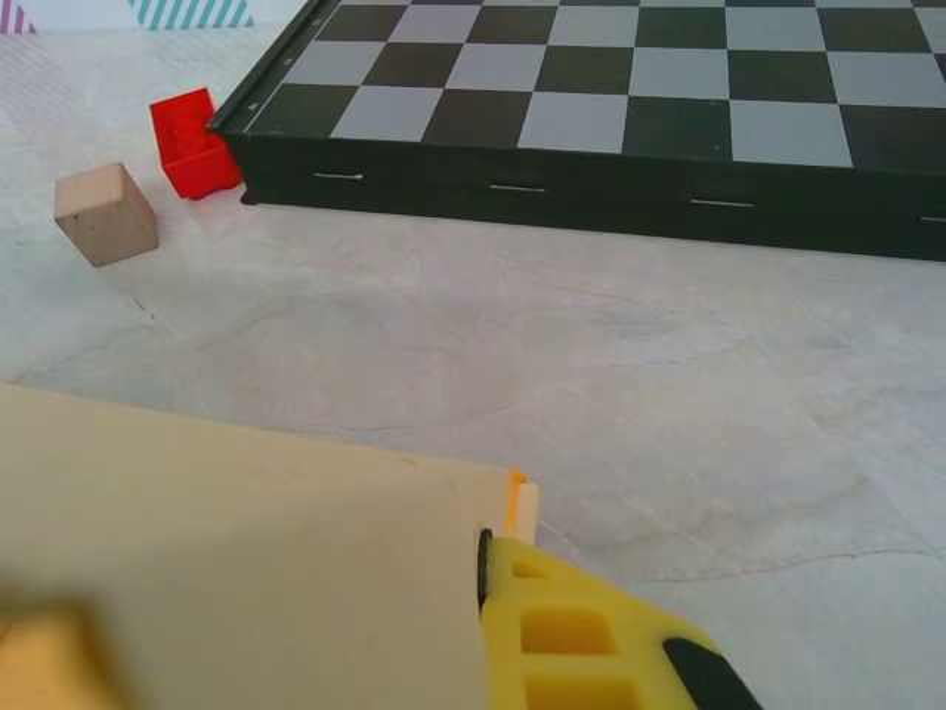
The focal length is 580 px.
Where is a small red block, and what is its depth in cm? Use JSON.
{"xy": [198, 163], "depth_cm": 27.6}
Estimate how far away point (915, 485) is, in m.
0.17
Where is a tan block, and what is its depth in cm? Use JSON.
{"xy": [104, 213], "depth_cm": 25.1}
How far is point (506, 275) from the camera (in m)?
0.24
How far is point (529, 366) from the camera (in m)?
0.21
